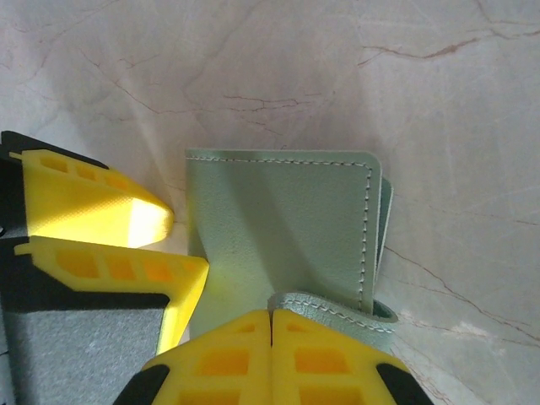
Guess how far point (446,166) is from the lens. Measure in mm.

95 mm

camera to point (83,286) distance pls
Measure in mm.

80 mm

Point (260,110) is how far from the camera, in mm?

121 mm

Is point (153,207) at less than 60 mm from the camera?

no

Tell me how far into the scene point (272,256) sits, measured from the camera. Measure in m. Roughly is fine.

0.11 m

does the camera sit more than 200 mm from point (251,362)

no

